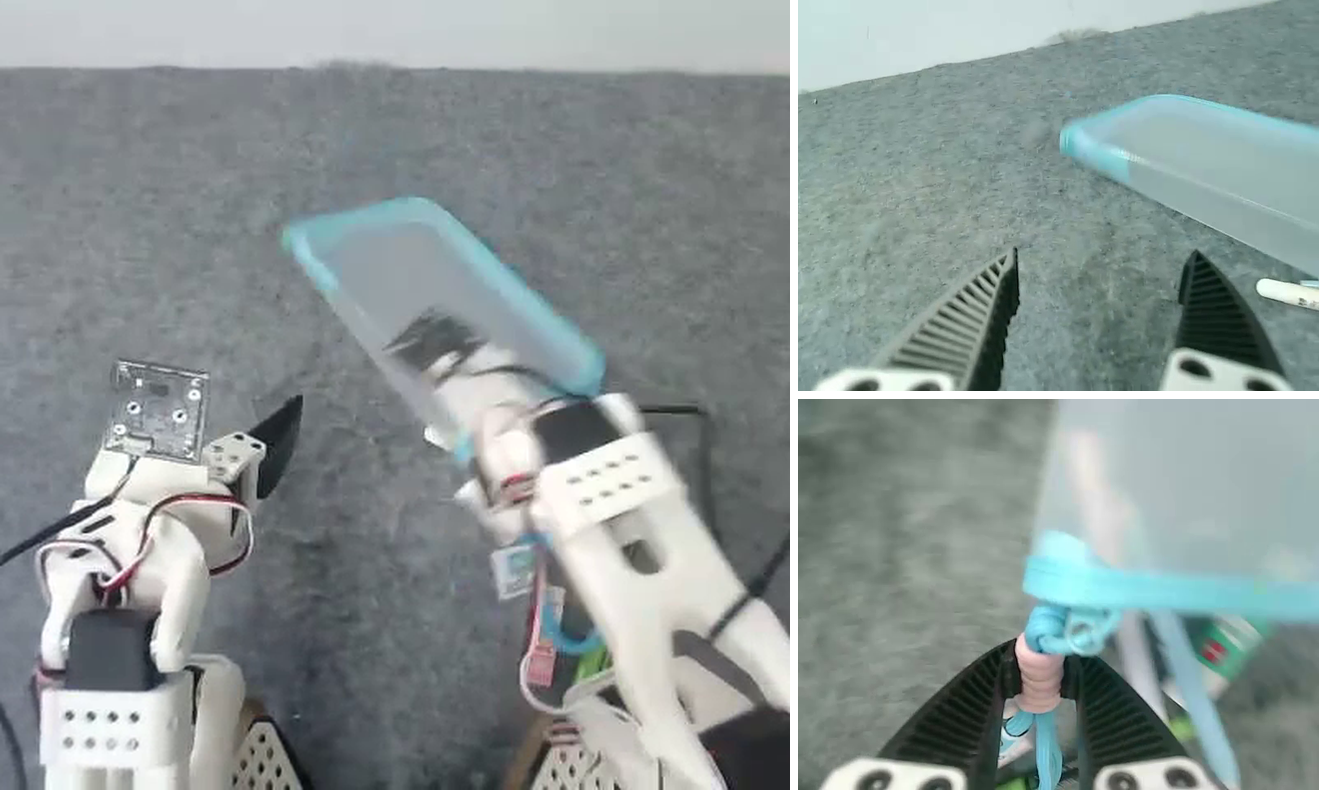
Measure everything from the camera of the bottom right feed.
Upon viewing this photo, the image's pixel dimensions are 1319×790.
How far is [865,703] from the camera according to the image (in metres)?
0.174

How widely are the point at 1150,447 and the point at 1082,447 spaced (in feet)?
0.092

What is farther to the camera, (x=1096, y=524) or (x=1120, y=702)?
(x=1096, y=524)

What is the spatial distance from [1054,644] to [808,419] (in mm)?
131

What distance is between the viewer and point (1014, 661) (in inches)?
4.58

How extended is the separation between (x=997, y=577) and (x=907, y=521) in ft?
0.142

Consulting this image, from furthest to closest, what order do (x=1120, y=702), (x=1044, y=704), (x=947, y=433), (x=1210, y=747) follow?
(x=1210, y=747) > (x=947, y=433) > (x=1044, y=704) > (x=1120, y=702)

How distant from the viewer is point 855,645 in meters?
0.166

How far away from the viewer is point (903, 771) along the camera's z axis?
0.072 metres

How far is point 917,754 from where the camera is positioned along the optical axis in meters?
0.079

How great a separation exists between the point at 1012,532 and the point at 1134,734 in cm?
10.0

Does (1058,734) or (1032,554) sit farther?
(1058,734)

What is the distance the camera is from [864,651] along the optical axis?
16.8 centimetres

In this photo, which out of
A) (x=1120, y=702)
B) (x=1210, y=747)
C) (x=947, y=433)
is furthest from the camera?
(x=1210, y=747)

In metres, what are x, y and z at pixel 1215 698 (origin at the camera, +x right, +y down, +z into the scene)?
(0.076, 0.052, 0.186)

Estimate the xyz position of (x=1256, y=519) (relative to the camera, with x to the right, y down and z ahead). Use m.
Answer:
(0.084, -0.033, 0.163)

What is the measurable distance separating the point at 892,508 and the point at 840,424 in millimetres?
36

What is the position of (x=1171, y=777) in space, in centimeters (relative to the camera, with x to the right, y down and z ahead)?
(2.2, 3.8, 7.6)

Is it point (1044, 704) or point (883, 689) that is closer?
point (1044, 704)

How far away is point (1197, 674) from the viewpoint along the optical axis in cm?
17.2

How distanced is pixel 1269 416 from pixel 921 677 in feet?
0.623

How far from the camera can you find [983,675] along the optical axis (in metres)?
0.110

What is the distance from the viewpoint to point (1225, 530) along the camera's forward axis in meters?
0.163
